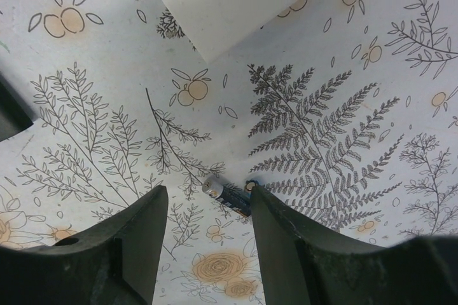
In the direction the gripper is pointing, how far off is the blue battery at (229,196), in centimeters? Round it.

Still 1 centimeter.

